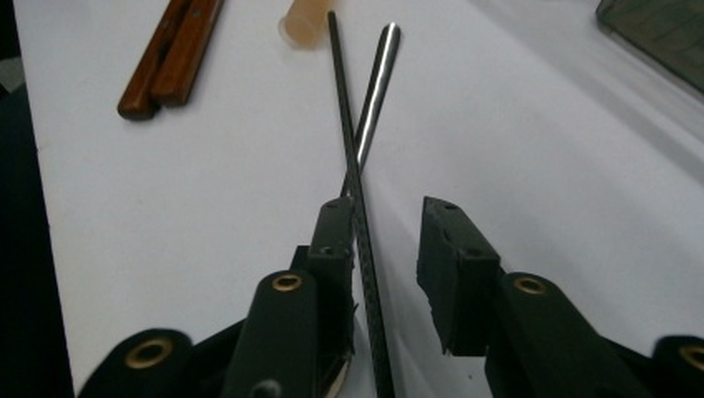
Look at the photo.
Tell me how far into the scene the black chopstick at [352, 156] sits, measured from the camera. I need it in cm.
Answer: Roughly 15.2cm.
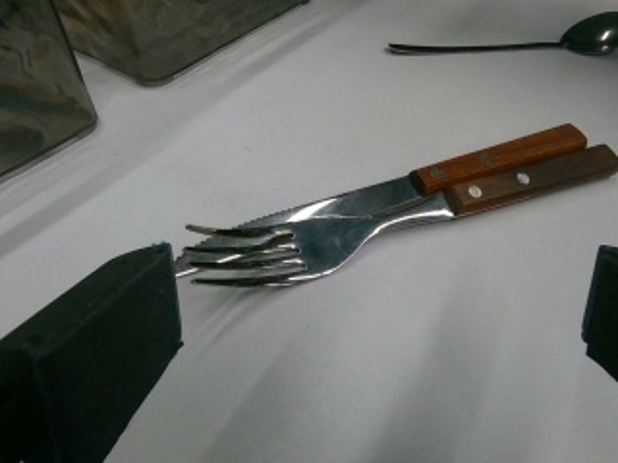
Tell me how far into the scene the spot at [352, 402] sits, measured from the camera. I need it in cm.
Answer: Roughly 12.5cm.
